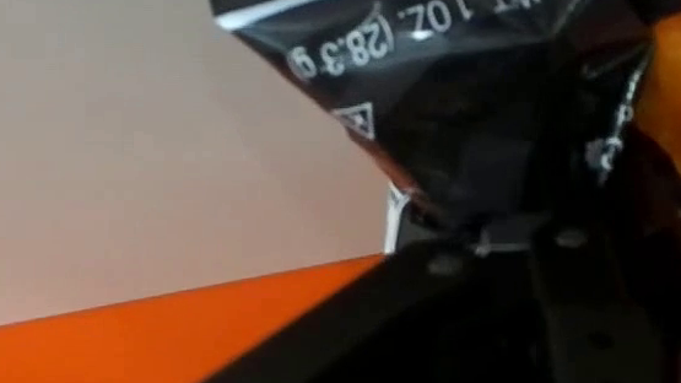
The spot at <296, 370> to the snack packet @ <519, 26>, how far (inches)?
=> 2.5 inches
The spot at <450, 47> to the spot at <36, 351>, how far (inches)?
=> 9.9 inches
The spot at <612, 354> to the spot at <280, 238>, how far (inches)?
=> 8.0 inches
The spot at <101, 64> to the spot at <464, 102>, how far (inches)?
=> 3.1 inches
From where this photo was taken, how far away is the snack packet @ <519, 26> (inches)?
=> 5.3 inches
The spot at <296, 370> further away than the spot at <280, 238>? Write 1 for yes and 0 for no.
=> 0
